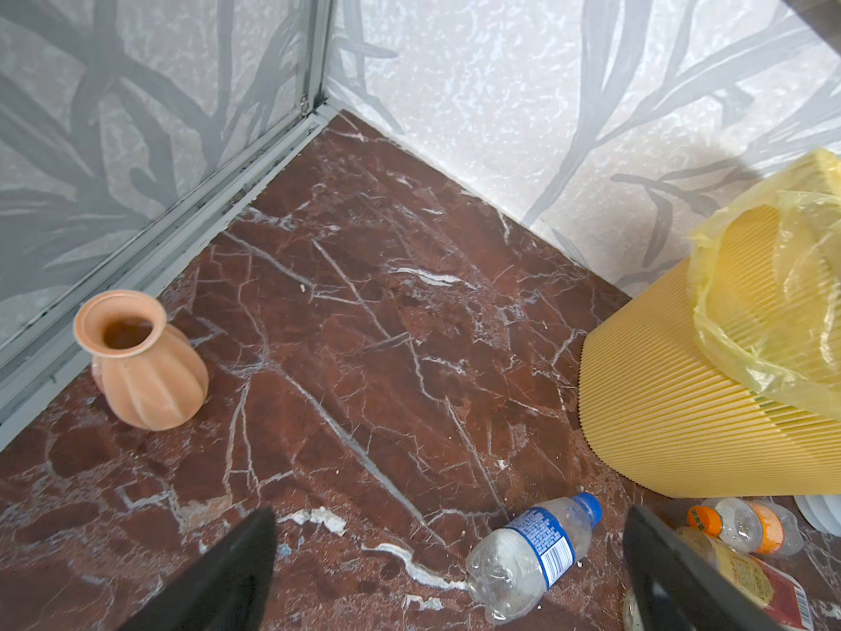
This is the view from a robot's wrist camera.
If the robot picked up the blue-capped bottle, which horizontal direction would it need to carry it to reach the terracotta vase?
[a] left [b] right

a

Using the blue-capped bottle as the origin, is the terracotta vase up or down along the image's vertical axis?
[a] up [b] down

a

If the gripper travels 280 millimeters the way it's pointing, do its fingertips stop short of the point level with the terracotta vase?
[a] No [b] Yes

a

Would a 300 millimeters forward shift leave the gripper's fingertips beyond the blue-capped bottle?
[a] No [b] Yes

b

